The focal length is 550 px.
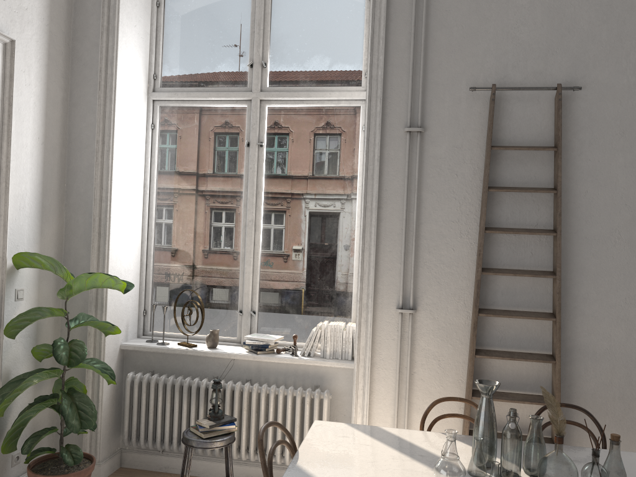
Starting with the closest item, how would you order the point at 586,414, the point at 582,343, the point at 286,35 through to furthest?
1. the point at 586,414
2. the point at 582,343
3. the point at 286,35

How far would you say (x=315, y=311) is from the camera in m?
4.18

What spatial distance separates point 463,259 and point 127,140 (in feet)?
8.43

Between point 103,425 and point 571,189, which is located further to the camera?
point 103,425

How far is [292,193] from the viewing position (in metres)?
4.21

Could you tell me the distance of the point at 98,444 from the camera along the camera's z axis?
3.92 m

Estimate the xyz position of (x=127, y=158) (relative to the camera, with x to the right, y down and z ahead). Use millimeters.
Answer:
(-1423, -635, 4105)

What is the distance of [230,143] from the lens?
4.30m

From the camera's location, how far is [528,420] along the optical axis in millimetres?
3427

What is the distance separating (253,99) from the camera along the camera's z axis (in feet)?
13.9

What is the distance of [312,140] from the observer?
165 inches

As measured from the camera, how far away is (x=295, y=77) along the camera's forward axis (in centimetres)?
421

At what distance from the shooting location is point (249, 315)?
422 cm

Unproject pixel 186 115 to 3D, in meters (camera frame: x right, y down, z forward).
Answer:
(-1.05, -1.02, 4.37)

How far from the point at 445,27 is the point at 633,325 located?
2.18 meters

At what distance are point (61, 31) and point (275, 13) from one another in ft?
5.08

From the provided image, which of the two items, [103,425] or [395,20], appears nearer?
[395,20]

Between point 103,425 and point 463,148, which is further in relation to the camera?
point 103,425

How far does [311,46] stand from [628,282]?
273 centimetres

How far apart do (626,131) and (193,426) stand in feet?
10.7

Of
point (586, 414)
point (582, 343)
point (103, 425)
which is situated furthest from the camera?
point (103, 425)

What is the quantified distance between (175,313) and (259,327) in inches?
26.2

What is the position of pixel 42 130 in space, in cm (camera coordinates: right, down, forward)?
(-186, -76, 371)
